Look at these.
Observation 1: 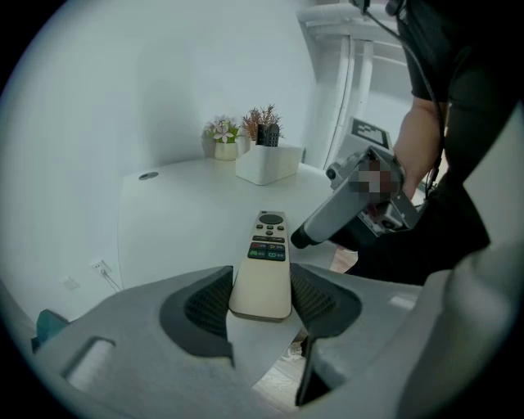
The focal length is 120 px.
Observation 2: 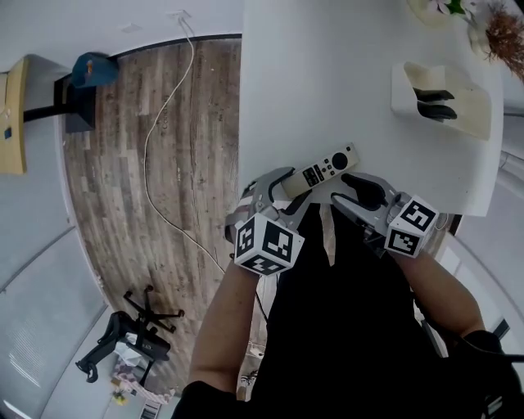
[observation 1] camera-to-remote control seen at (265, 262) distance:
4.0 in
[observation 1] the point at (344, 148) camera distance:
5.7 in
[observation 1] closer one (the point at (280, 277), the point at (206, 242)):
the point at (280, 277)
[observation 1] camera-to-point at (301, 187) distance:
15.0 in
